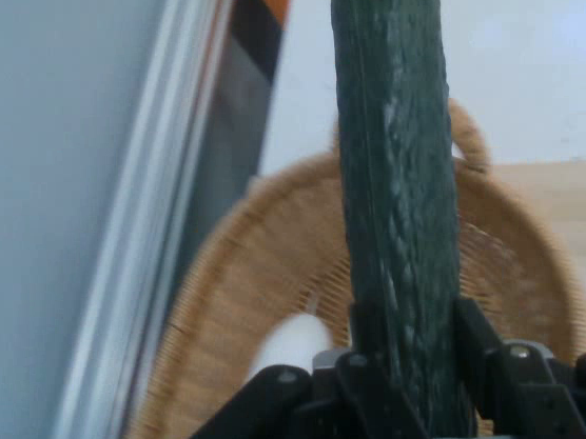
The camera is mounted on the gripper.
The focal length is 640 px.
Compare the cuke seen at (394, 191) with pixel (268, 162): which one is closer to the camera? the cuke seen at (394, 191)
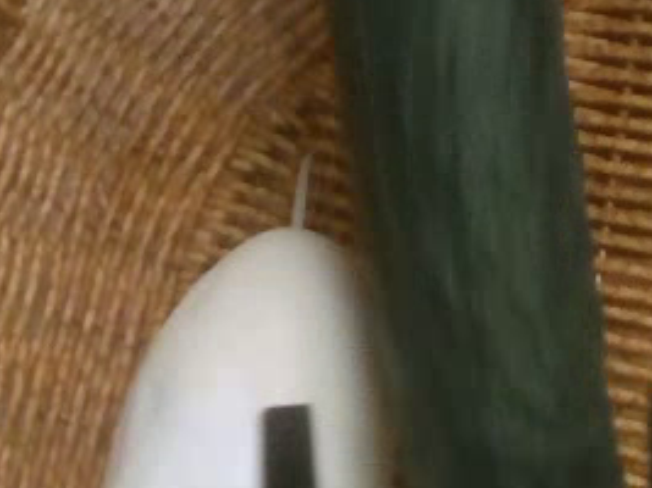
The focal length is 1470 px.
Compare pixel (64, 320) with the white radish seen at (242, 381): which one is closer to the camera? the white radish seen at (242, 381)
